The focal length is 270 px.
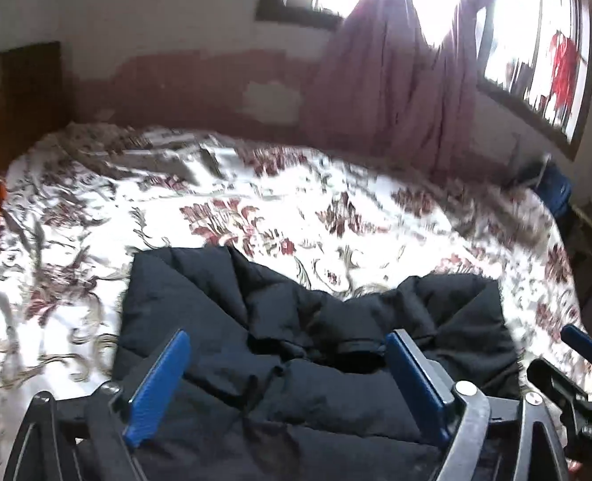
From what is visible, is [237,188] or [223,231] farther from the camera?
[237,188]

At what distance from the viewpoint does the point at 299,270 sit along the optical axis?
0.399m

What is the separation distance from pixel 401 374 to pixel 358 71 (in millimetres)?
950

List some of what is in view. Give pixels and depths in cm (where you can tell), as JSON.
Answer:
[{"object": "floral bedspread", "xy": [248, 198]}, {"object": "big black padded jacket", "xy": [314, 322], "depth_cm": 29.0}]

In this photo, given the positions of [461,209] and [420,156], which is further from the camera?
[420,156]

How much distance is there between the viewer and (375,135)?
907 mm

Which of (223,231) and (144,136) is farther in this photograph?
(144,136)

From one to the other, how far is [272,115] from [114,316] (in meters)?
0.877

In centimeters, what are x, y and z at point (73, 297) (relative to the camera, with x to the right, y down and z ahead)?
(-26.6, 6.4, 24.1)

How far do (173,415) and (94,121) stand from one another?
1.240 m

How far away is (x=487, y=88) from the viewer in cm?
78.6

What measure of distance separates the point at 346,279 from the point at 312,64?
0.775 metres

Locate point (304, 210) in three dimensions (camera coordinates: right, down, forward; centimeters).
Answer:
(1.8, -6.1, 56.4)

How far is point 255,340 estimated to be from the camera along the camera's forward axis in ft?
0.807

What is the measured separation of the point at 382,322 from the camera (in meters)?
0.299

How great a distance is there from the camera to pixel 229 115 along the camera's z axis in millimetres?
919

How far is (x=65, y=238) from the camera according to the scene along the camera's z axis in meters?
0.387

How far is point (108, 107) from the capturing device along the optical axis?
0.840m
